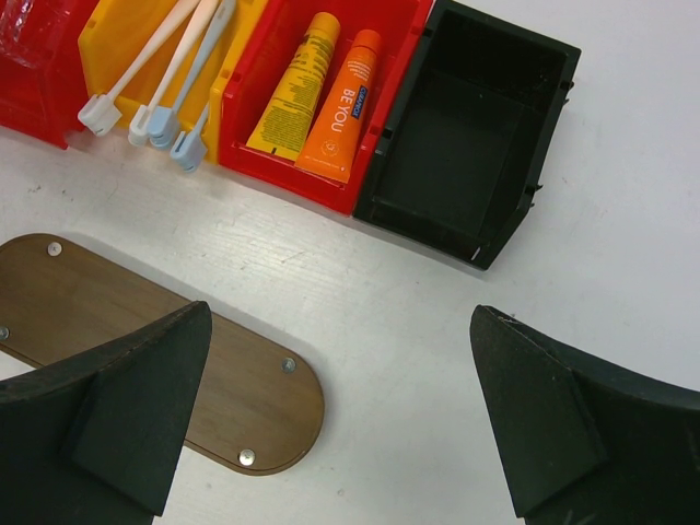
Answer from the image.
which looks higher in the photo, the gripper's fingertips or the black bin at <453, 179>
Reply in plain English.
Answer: The black bin at <453, 179> is higher in the photo.
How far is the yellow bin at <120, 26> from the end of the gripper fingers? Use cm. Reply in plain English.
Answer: Measured from the fingertips, the yellow bin at <120, 26> is 34.1 centimeters away.
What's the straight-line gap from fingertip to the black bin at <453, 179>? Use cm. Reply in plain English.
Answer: Measured at the fingertips, my distance to the black bin at <453, 179> is 27.6 centimeters.
